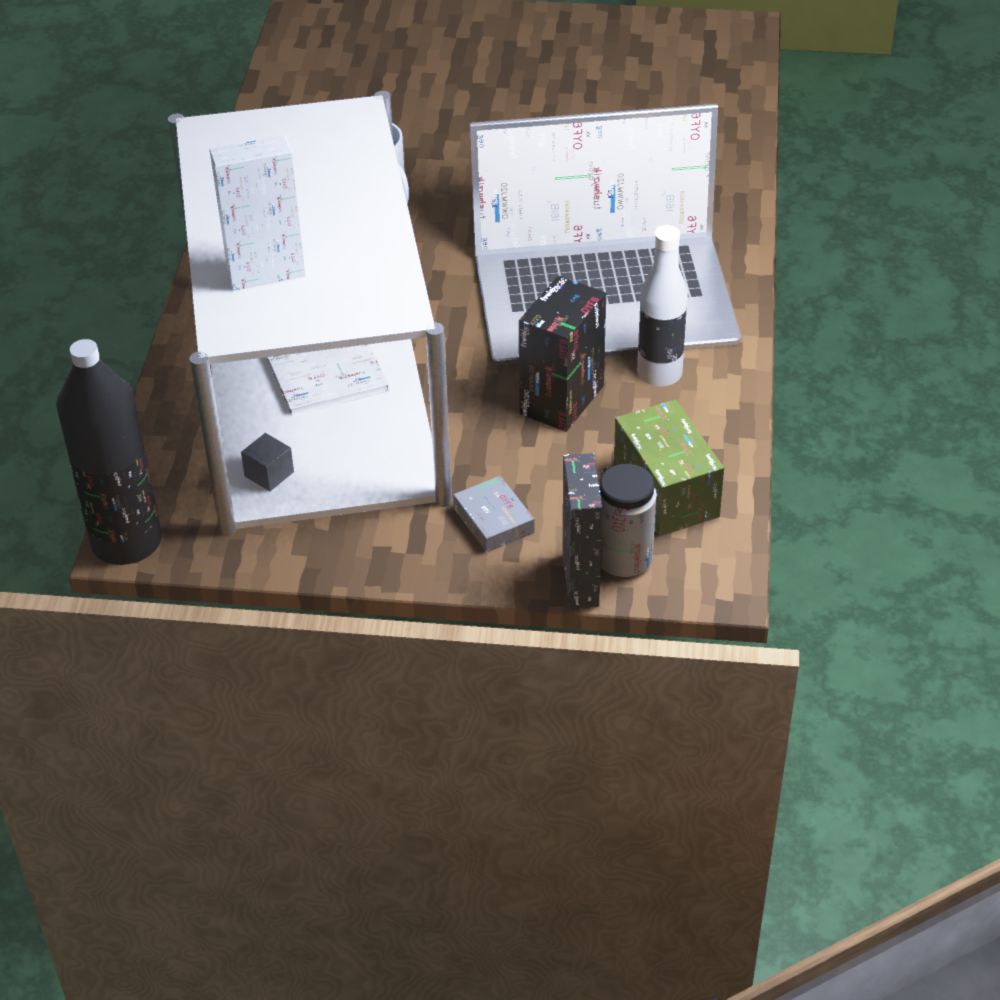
[request] Let me know the depth of the box at (581, 530). [m]
[reply] 2.23 meters
[request] Compare the depth of the spot at pixel (401, 938) and the spot at pixel (781, 829); which is closer to the camera?
[reply] the spot at pixel (401, 938)
[request] How far away from the viewer does the bottle at (662, 314) sit (m)?
[reply] 2.51 meters
[request] Tell me how far into the scene the spot at pixel (268, 523) sits, measured from the camera. [m]
[reply] 2.43 meters
[request] The spot at pixel (427, 247) is how far from the camera (m)?
[reply] 2.81 meters
[request] Assess if the spot at pixel (338, 350) is at a larger distance from the camera than the spot at pixel (226, 345).
[reply] yes
